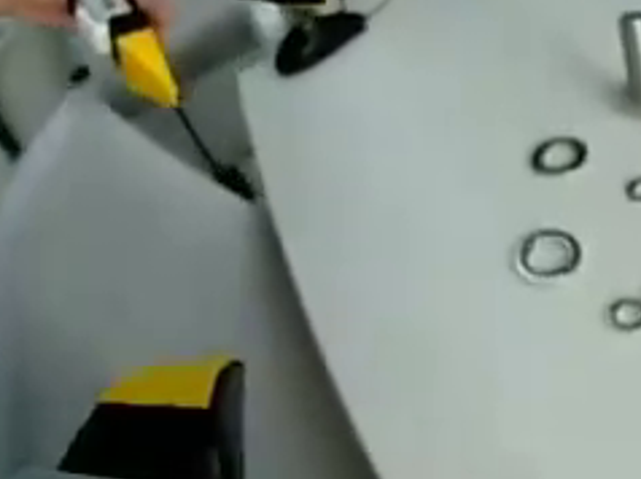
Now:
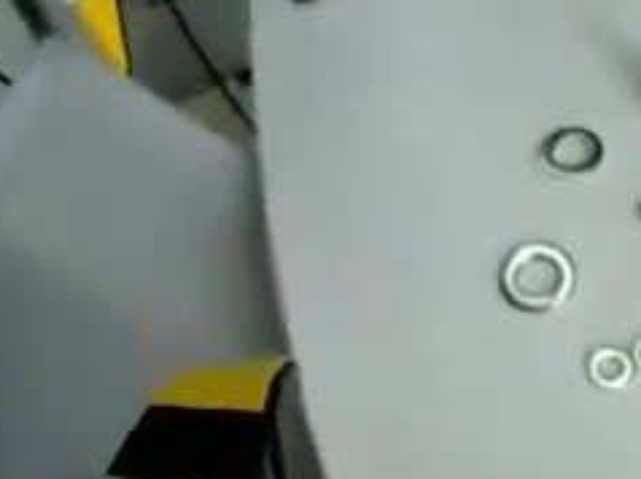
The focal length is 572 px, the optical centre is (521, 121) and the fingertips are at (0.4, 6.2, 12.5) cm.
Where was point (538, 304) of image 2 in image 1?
[549, 277]
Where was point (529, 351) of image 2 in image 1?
[547, 314]
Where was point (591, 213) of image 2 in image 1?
[584, 200]
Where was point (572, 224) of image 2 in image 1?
[569, 211]
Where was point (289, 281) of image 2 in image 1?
[316, 312]
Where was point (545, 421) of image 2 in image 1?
[573, 370]
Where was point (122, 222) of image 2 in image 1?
[149, 261]
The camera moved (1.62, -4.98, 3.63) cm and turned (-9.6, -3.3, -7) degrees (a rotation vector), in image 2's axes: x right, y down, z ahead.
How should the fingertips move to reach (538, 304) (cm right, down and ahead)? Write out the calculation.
Same point in image 1: (549, 277)
Lens distortion: small
Corrected for the turn = (549, 277) rotated by (9.6, 3.3, 7) degrees = (568, 182)
Parallax in y = 182 − 304 = -122 px
Pixels from centre = 182 − 121 = 61 px
Depth = (focal length × move down − pixels from centre × move ahead) / parallax = (572 × (-4.98) − 61 × 3.63) / (-122) = (-2848.56 − 221.43) / (-122) = -3069.99 / (-122) = 25.2 cm
Right of the camera ≈ 0.8 cm
Down from the camera ≈ 8.4 cm
From the fingertips = (right, down, depth) − fingertips = (0.8, 8.4, 25.2) − (0.4, 6.2, 12.5) = (0.4, 2.2, 12.7) cm
Between the fingers? no
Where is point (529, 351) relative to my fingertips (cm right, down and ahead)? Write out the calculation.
Same point in image 1: (547, 314)
Lens distortion: significant, but it mostly cancels in the depth
Corrected for the turn = (547, 314) rotated by (9.6, 3.3, 7) degrees = (561, 216)
Parallax in y = 216 − 351 = -135 px
Pixels from centre = 216 − 121 = 95 px
Depth = (focal length × move down − pixels from centre × move ahead) / parallax = (572 × (-4.98) − 95 × 3.63) / (-135) = (-2848.56 − 344.85) / (-135) = -3193.41 / (-135) = 23.7 cm
Right of the camera ≈ 0.3 cm
Down from the camera ≈ 10.1 cm
From the fingertips = (right, down, depth) − fingertips = (0.3, 10.1, 23.7) − (0.4, 6.2, 12.5) = (-0.1, 3.9, 11.2) cm
Between the fingers? no
